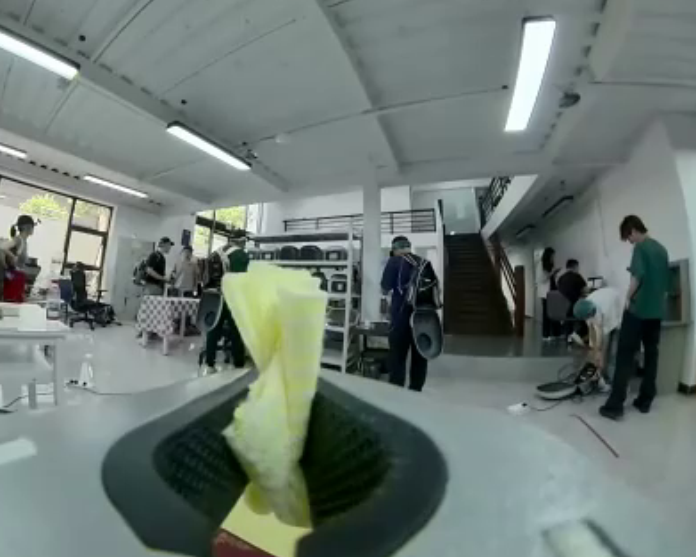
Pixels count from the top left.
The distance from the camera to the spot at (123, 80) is 1.41 meters.
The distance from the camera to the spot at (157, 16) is 0.96 meters.
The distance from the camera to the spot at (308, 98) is 2.10 meters.
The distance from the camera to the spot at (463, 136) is 2.76 meters.
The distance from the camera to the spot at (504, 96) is 2.04 meters.
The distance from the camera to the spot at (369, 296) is 3.56 meters.
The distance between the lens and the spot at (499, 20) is 1.25 meters.
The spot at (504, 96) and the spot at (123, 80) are 3.50 meters apart.
